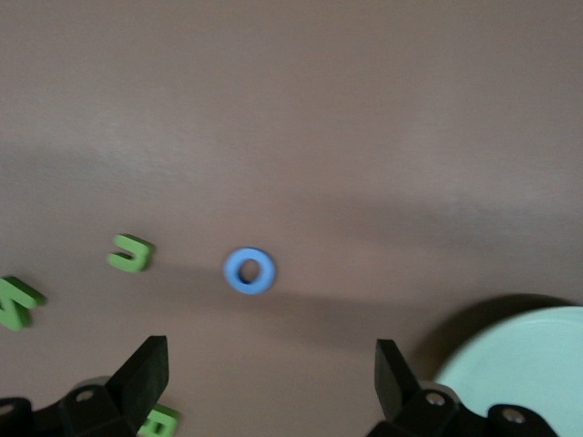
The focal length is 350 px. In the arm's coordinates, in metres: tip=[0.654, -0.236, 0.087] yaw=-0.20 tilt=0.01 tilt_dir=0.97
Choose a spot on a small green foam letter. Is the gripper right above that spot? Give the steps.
Small green foam letter: pixel (134, 263)
Going straight down, the gripper lands at: (279, 299)
Offset right in the image ≈ -0.100 m
Offset up in the image ≈ 0.029 m
Image right, in the arm's axes = (cos(yaw), sin(yaw)) = (cos(-0.20), sin(-0.20)) = (0.980, -0.199)
Image up, in the arm's axes = (-sin(yaw), cos(yaw)) = (0.199, 0.980)
Move = offset right × image right + offset up × image up = -0.100 × (0.980, -0.199) + 0.029 × (0.199, 0.980) = (-0.092, 0.048) m
New position = tip + move = (0.654, -0.236) + (-0.092, 0.048) = (0.562, -0.188) m
Distance to move = √((-0.092)² + 0.048²) = 0.104 m
Lined up (within 0.02 m)? 0.104 ≥ 0.02, so no
